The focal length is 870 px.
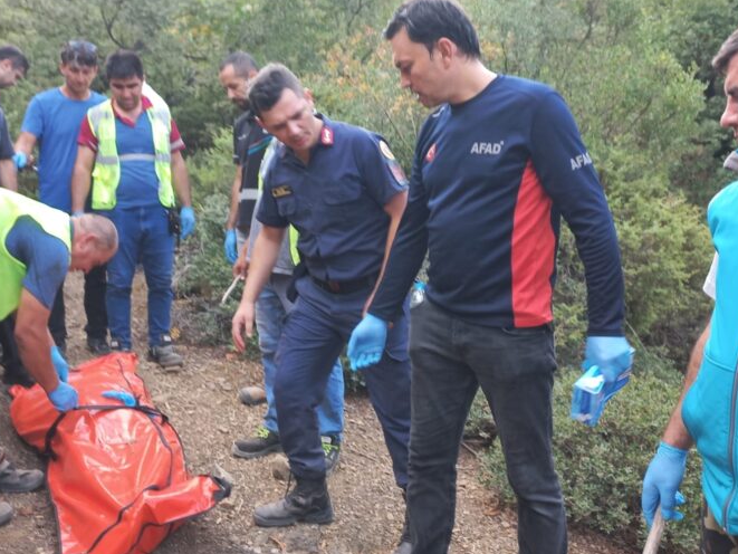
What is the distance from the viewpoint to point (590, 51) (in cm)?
843

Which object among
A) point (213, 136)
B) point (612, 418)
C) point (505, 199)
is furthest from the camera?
point (213, 136)

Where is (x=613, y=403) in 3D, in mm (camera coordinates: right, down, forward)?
(1248, 647, 4435)

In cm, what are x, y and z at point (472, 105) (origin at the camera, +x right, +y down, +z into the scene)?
(31, -51, 260)

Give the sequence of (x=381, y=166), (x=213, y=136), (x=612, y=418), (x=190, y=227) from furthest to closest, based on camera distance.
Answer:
(x=213, y=136)
(x=190, y=227)
(x=612, y=418)
(x=381, y=166)

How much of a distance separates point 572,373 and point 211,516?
272cm

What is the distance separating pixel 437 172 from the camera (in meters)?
2.68

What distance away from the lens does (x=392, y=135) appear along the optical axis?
7101mm

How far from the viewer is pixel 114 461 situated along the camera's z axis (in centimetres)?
335

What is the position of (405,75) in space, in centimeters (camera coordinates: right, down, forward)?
(11, -63, 270)

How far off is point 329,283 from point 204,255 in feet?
12.0

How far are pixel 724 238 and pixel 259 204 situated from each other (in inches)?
89.3

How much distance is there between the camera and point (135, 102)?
17.1 feet

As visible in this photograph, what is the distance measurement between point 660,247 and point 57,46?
23.1 feet

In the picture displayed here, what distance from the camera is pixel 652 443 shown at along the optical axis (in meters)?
4.25

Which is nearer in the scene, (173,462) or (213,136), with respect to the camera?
(173,462)

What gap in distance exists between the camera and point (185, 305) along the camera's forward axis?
265 inches

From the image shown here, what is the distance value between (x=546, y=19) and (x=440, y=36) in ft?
20.7

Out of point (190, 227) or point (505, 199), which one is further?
point (190, 227)

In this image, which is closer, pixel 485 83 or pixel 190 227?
pixel 485 83

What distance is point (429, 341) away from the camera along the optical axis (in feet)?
8.97

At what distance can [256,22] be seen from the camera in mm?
10560

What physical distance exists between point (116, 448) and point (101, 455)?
0.06 m
